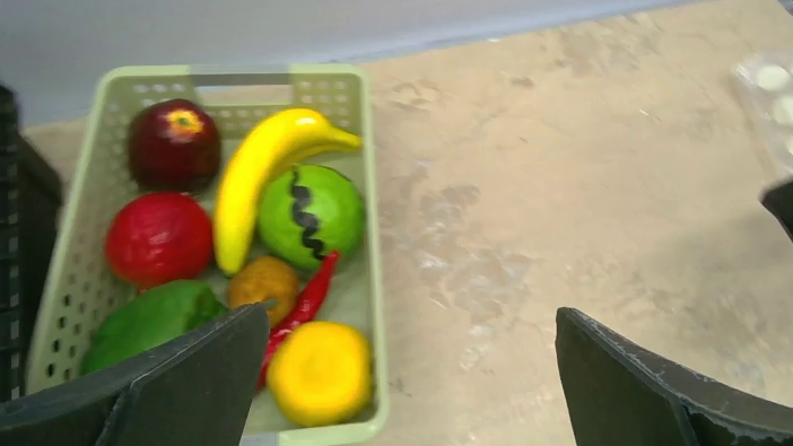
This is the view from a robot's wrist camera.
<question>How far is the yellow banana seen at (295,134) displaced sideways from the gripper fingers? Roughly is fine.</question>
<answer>Left 11 cm</answer>
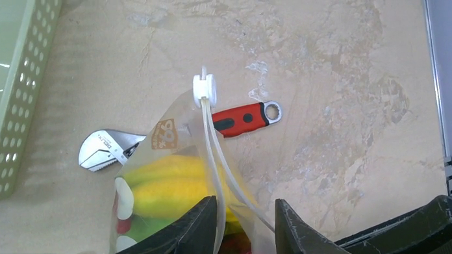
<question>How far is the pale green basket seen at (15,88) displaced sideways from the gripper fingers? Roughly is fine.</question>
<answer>Left 20 cm</answer>
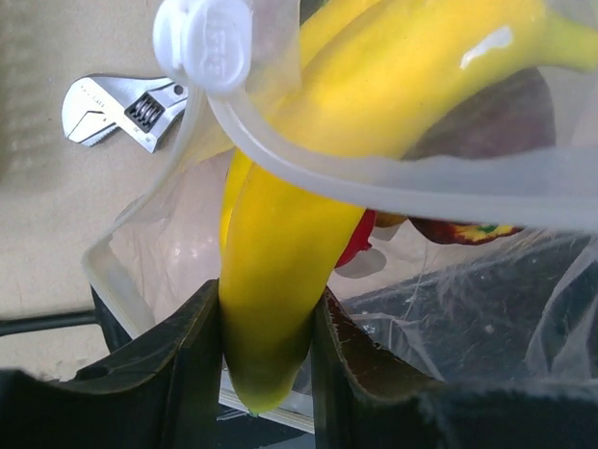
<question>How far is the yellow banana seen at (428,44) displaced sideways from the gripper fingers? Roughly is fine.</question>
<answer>Right 4 cm</answer>
